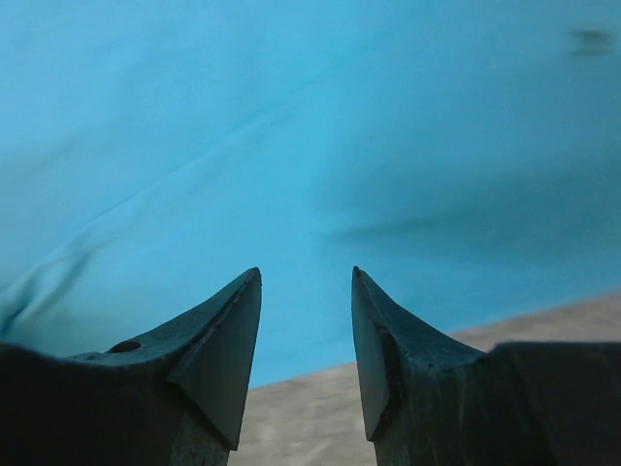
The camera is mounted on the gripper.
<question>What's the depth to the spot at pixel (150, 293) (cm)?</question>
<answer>Approximately 23.2 cm.</answer>
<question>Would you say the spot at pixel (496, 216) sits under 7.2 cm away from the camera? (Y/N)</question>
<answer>N.</answer>
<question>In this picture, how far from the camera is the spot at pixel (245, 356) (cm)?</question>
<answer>Approximately 12.1 cm.</answer>
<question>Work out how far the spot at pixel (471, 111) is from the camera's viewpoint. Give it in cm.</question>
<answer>Approximately 16.6 cm.</answer>
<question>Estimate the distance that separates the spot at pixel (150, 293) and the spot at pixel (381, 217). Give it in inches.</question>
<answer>Approximately 5.8 in.</answer>
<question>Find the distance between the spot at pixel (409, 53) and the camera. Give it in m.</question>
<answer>Approximately 0.163 m.</answer>
